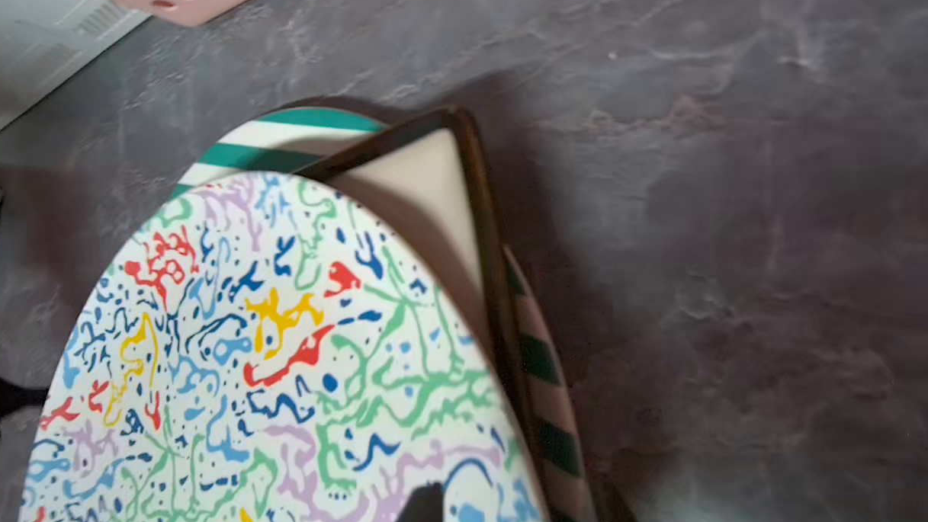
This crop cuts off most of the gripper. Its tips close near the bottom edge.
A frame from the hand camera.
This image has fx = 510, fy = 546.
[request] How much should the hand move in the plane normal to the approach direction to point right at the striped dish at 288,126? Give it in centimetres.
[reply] You'd move 8.8 centimetres to the left and 2.9 centimetres up.
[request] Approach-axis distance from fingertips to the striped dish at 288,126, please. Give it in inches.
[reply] Looks like 5.3 inches.
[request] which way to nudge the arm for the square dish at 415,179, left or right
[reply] Hmm, left.
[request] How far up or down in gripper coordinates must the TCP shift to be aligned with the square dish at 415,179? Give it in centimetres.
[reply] The TCP, moving up or down in gripper coordinates to center on the square dish at 415,179, needs to go 3.4 centimetres up.
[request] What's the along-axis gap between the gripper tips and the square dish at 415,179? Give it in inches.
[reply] Approx. 2.8 inches.
